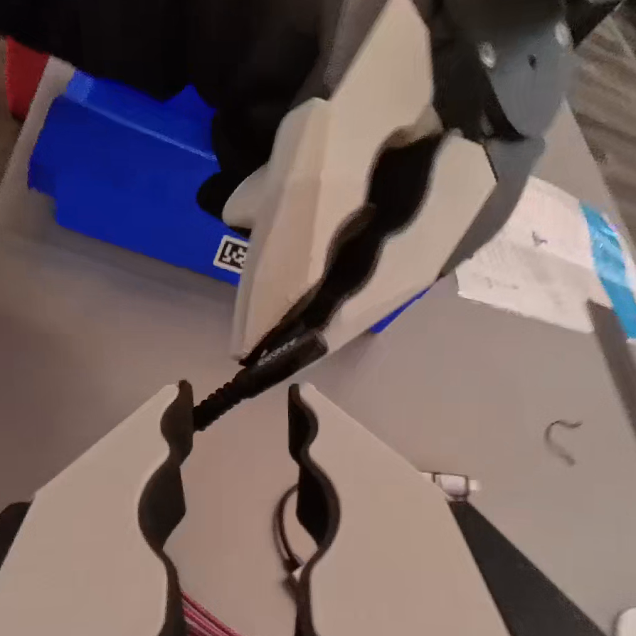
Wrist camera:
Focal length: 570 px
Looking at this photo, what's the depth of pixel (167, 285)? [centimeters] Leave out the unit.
42.6
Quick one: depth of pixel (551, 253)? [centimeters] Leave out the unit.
71.9
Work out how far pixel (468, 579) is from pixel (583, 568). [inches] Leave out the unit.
16.6
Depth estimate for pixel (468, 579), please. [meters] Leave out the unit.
0.077
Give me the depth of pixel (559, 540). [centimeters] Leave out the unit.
43.4
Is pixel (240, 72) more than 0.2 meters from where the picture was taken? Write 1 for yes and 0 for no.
1
